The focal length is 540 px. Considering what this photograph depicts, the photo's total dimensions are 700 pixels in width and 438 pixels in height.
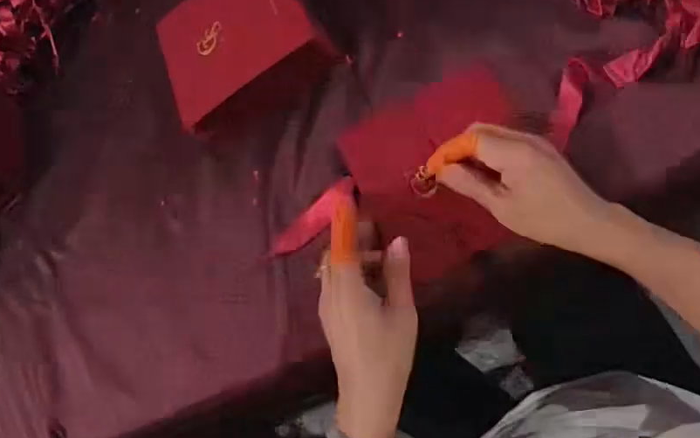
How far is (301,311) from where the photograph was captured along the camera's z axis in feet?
1.44

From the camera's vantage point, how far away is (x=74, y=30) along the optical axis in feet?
2.06

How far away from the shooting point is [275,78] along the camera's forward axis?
496 millimetres

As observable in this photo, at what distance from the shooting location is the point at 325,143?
45.9 cm

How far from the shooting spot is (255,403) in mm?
1430

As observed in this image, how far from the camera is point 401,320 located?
0.35 metres

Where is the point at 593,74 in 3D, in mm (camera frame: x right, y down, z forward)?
(199, -121, 399)

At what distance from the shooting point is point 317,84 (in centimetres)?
48.0

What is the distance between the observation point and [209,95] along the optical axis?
462 millimetres

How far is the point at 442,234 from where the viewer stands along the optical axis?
0.41 metres
